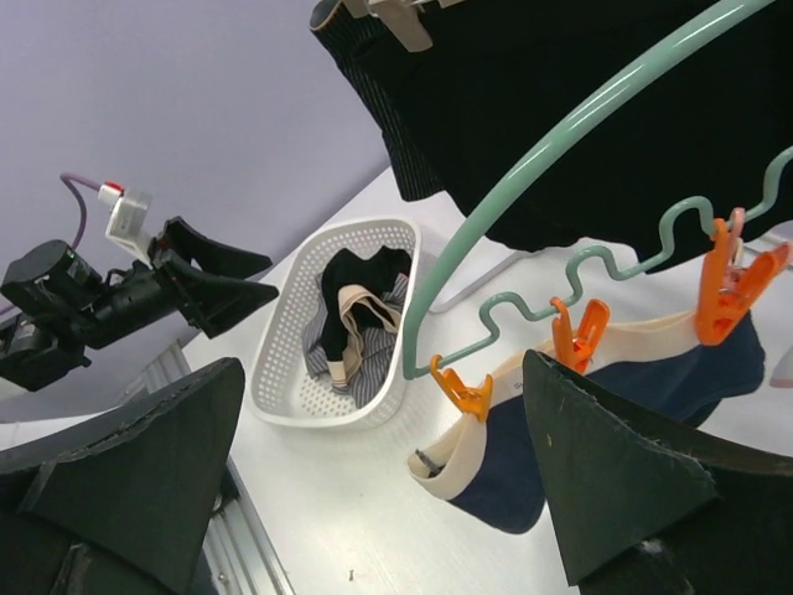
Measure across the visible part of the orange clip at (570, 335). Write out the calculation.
Physical size ~ 2.8 cm
Edges: (553, 335), (601, 337)
Size in the image = sqrt((601 - 553)**2 + (337 - 335)**2) = 48 px
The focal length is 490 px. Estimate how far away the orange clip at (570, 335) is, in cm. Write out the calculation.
Distance = focal length * physical size / size in the image = 490 * 2.8 / 48 = 28.6 cm
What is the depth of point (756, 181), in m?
0.305
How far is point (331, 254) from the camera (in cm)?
85.8
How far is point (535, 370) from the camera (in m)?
0.136
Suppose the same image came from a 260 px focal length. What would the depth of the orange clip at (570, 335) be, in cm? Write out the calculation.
Distance = focal length * physical size / size in the image = 260 * 2.8 / 48 = 15.2 cm
